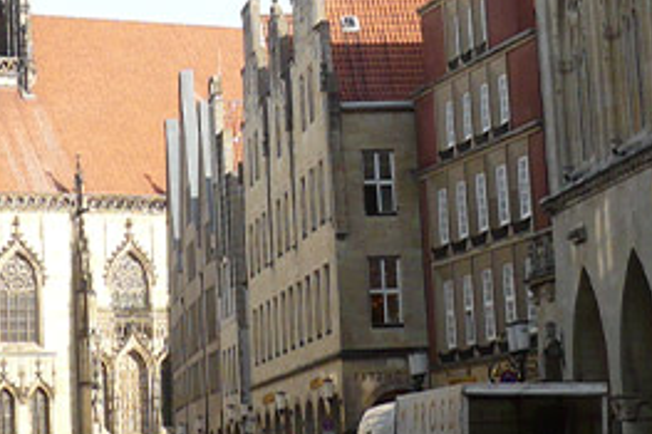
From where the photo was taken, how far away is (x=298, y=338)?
6204cm

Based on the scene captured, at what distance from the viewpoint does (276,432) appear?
2662 inches

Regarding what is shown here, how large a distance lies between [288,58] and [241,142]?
1390cm

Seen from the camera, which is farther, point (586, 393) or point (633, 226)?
point (633, 226)

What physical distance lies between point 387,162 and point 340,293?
366cm

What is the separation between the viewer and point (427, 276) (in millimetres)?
55553

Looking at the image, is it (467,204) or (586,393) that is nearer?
(586,393)

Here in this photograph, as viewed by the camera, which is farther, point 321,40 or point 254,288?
point 254,288

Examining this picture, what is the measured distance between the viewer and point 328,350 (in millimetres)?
57391

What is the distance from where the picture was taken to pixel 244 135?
70353 mm

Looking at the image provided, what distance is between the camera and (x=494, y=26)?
49.3 meters

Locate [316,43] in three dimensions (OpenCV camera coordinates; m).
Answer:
(-0.26, -4.61, 56.92)

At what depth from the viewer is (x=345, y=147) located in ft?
183

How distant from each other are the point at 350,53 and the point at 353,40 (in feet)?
1.55

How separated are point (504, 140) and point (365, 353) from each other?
9017 mm

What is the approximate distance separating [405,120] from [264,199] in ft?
39.3

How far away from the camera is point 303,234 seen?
60422mm

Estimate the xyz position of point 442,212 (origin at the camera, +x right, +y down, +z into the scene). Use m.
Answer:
(2.92, -0.13, 54.19)

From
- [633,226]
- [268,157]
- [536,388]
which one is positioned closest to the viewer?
[536,388]

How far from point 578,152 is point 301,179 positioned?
73.0 feet

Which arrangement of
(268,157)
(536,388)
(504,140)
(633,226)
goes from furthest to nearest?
(268,157)
(504,140)
(633,226)
(536,388)

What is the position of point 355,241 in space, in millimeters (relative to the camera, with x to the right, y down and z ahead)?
(769, 641, 55876)

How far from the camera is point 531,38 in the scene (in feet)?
156
